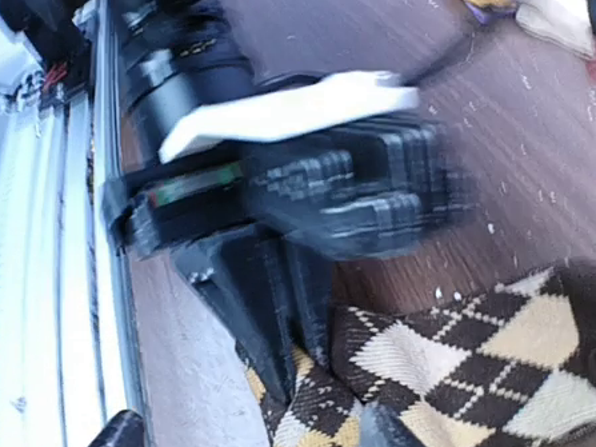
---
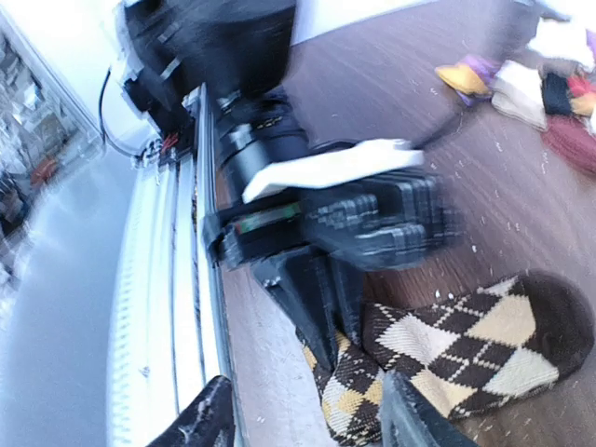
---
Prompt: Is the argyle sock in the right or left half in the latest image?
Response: right

